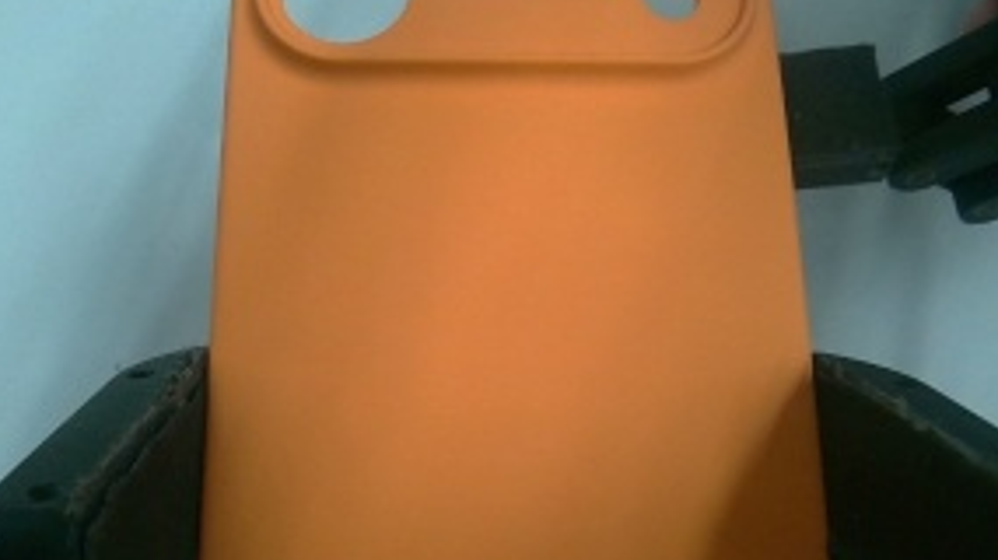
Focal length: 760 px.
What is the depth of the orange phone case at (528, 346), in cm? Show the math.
Real size ≈ 6.7 cm
Edges: (211, 346), (807, 346)
Size in pixels = 807 − 211 = 596 px
Distance = focal length × real size ÷ size in pixels = 760 × 6.7 ÷ 596 = 8.5 cm
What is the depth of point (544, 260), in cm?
8.6
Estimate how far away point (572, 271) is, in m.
0.086
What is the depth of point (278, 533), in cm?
8.0
